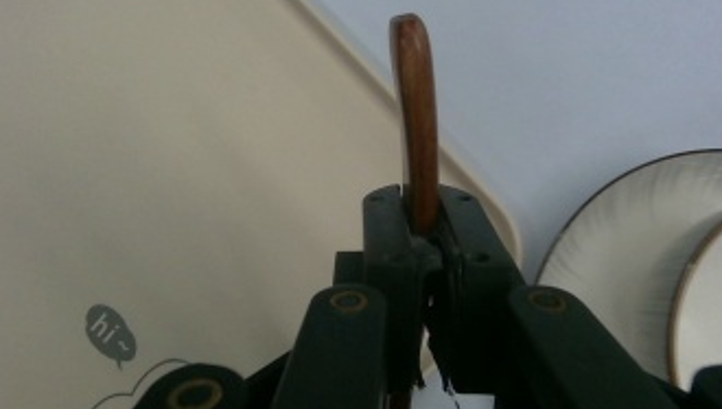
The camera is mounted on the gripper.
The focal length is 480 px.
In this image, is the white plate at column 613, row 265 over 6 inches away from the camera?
yes
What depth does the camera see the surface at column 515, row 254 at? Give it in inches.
approximately 9 inches
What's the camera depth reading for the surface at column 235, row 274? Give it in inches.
approximately 9 inches
